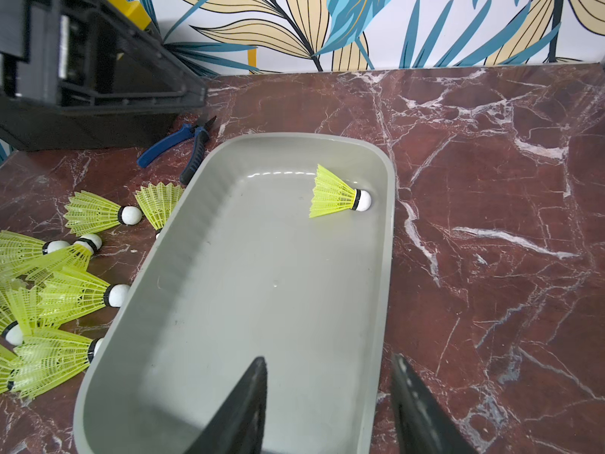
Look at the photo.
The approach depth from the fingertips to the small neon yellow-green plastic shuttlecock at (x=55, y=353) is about 12.4 centimetres.
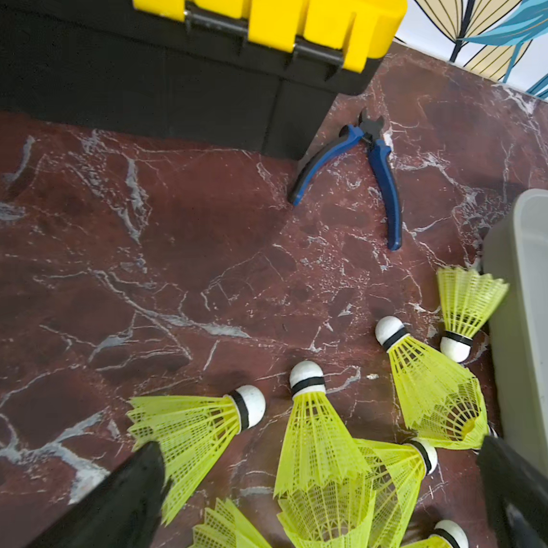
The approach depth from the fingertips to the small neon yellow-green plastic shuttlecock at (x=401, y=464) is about 7.9 centimetres.
